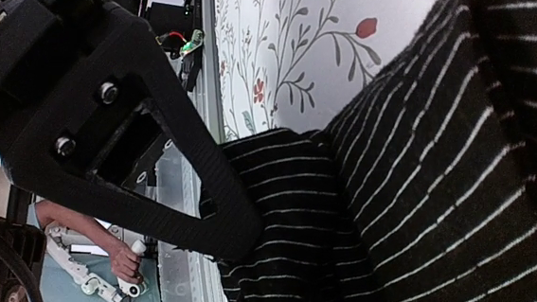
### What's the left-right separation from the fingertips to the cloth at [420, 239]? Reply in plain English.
Centering the tool tip on the cloth at [420, 239] calls for a sideways translation of 2.9 centimetres right.

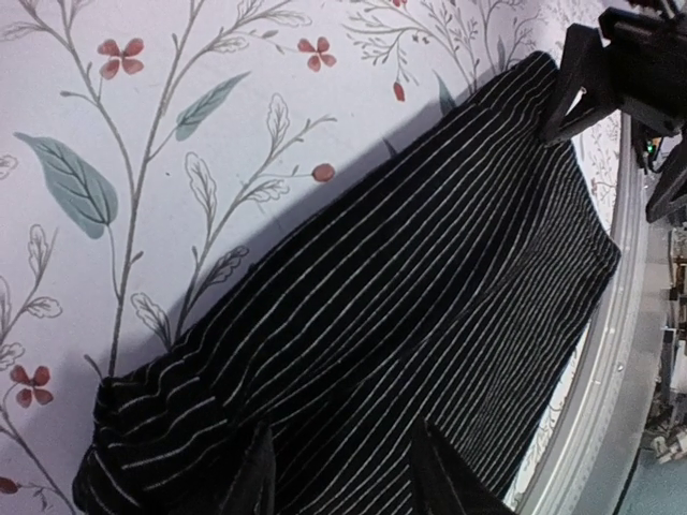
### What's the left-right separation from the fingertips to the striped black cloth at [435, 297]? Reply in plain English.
Centering the tool tip on the striped black cloth at [435, 297] calls for a sideways translation of 3.2 centimetres right.

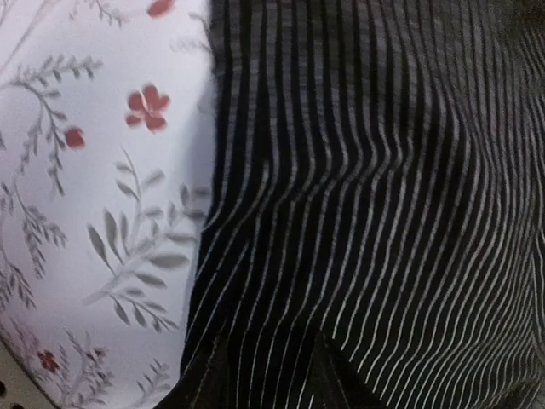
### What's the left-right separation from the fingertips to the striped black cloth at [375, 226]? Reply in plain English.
Centering the tool tip on the striped black cloth at [375, 226] calls for a sideways translation of 3.4 centimetres right.

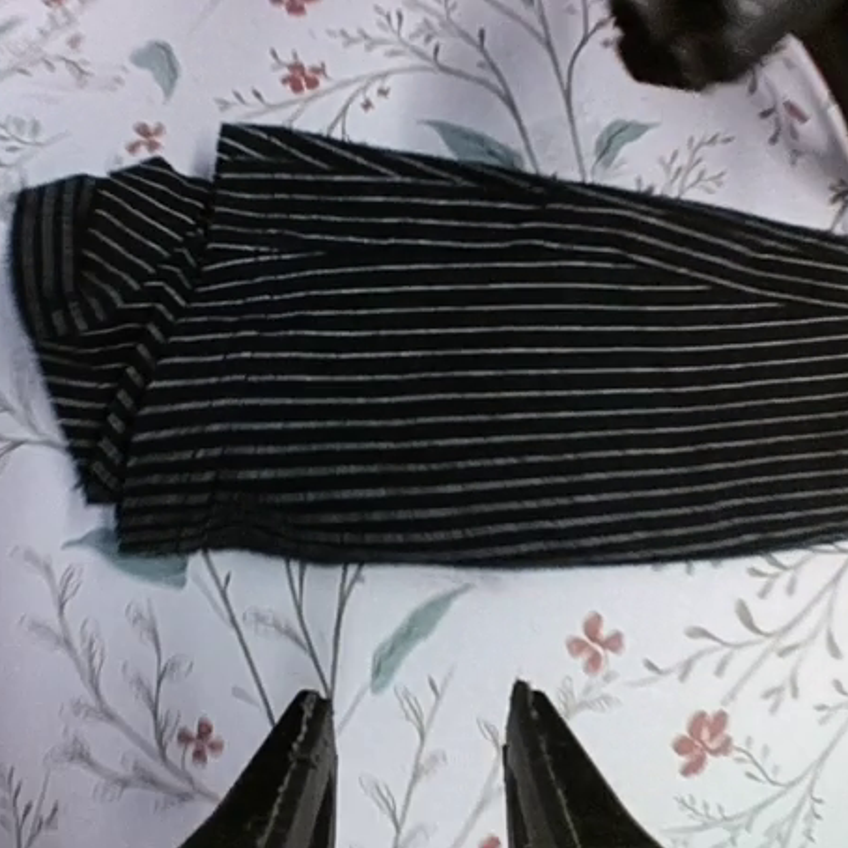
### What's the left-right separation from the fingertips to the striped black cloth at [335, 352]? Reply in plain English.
Centering the tool tip on the striped black cloth at [335, 352] calls for a sideways translation of 2.0 centimetres left.

